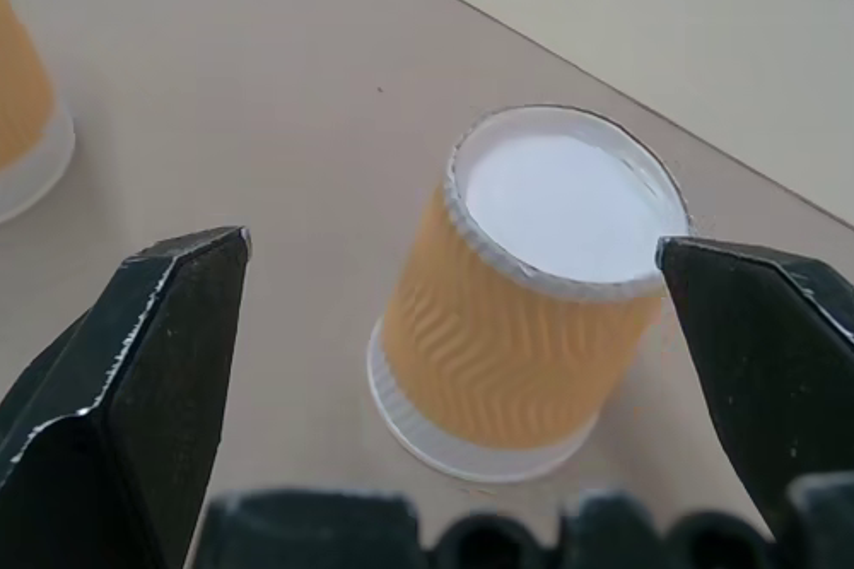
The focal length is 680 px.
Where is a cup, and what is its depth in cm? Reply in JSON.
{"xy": [526, 299], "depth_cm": 13.8}
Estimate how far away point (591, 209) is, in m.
0.15
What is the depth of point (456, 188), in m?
0.14
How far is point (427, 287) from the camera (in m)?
0.16
